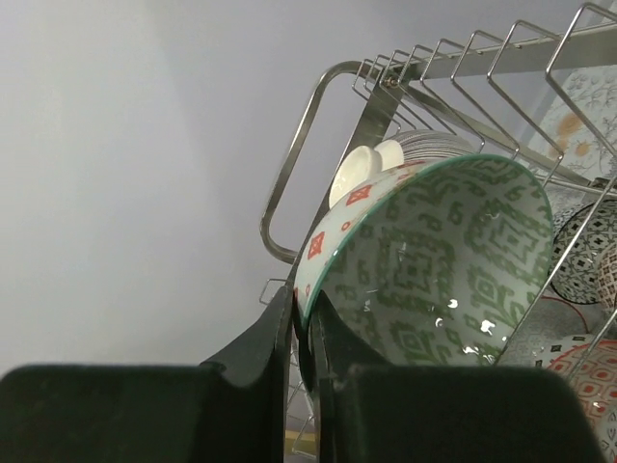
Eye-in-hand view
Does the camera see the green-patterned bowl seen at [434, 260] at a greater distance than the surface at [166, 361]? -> Yep.
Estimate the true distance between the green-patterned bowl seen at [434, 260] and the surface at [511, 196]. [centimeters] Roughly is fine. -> 5 centimeters or so.
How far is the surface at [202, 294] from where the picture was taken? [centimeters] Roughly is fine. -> It's 64 centimeters away.
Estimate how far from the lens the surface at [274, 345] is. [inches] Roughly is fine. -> Roughly 3 inches from the viewpoint.
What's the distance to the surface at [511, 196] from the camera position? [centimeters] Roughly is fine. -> 15 centimeters, roughly.
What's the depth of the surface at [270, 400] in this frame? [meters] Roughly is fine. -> Close to 0.06 meters.
